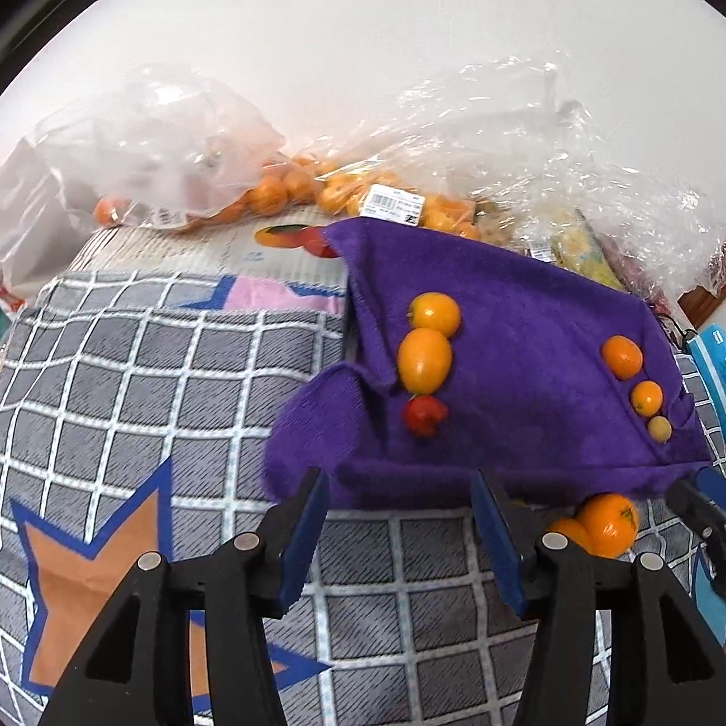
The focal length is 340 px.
[request] With col = 1 - int(2 * x / width), which index would the grey checked cover at (127, 391) get, column 1 or column 0?
[reply] Column 1
[request] To move the purple towel at (518, 335) farther from the frame's centre, would a left or right pan of the camera help?
[reply] Left
